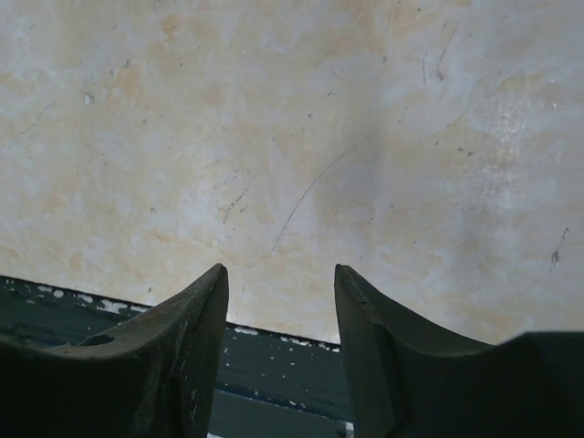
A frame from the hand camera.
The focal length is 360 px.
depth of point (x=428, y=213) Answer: 20.9 centimeters.
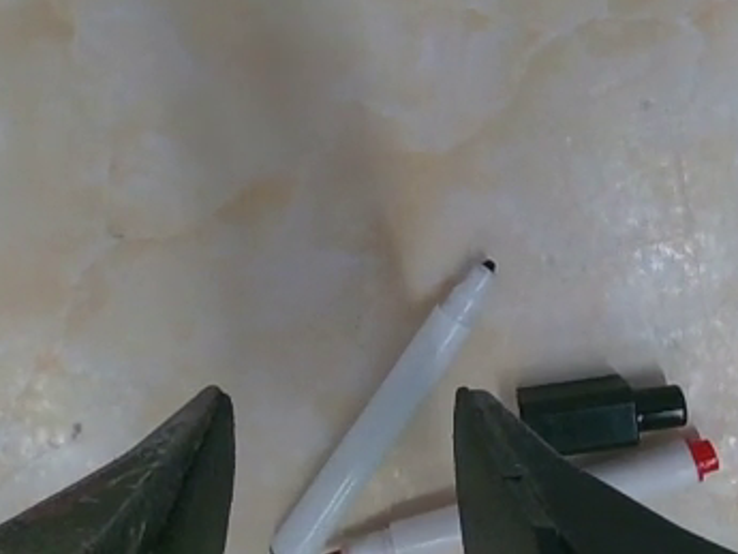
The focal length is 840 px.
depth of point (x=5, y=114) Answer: 18.0 centimeters.
